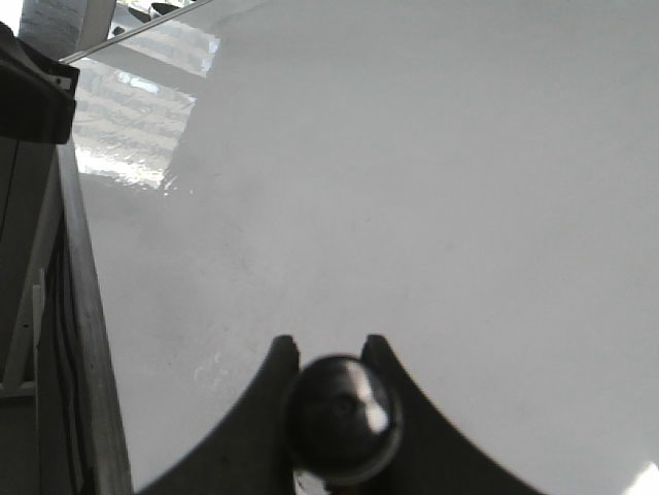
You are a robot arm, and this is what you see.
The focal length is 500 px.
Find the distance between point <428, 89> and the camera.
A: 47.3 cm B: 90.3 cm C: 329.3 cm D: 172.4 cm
A
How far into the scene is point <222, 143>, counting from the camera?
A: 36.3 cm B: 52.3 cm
B
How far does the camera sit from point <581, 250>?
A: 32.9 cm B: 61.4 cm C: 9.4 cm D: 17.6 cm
A
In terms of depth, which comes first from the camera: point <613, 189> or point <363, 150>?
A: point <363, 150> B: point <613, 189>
B
